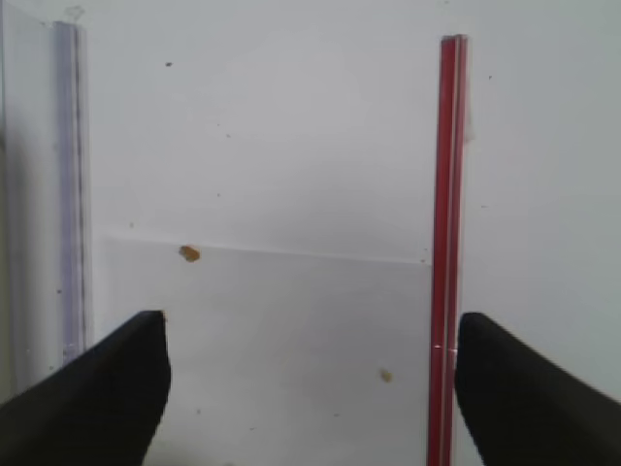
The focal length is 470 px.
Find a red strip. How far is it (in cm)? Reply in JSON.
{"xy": [451, 106], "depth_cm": 19.9}
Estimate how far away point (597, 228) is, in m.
0.199
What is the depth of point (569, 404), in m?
0.077
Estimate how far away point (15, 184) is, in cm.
20.9
